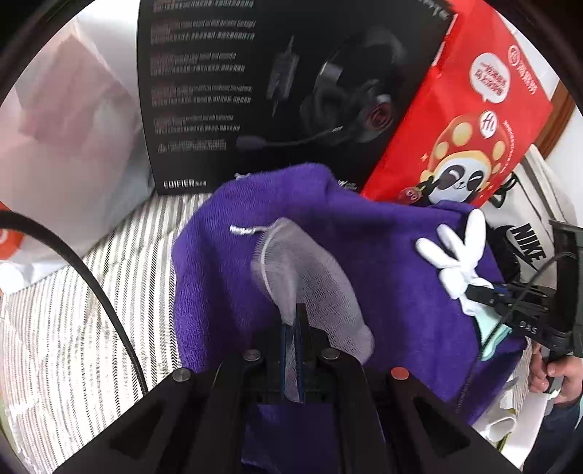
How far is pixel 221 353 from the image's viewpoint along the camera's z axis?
111 mm

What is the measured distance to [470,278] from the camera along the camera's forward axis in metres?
0.175

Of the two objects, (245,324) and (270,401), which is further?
(245,324)

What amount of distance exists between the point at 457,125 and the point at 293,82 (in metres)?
0.162

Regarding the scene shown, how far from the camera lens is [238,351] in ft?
0.406

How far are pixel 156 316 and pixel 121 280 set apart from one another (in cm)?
4.4

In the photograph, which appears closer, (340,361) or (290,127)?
(340,361)

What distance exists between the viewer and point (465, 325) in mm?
170

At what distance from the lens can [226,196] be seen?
0.148m

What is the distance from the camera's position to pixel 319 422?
111mm

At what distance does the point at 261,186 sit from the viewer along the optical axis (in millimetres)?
156

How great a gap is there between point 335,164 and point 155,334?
0.654ft

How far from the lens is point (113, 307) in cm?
12.4

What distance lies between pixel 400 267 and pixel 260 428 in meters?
0.175

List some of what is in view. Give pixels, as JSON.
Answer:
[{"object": "white mesh pouch", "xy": [310, 284]}]

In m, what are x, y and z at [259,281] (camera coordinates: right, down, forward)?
(-0.017, 0.018, 0.138)

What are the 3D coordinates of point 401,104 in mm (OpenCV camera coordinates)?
(94, -123, 137)

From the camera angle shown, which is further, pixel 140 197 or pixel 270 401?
pixel 140 197
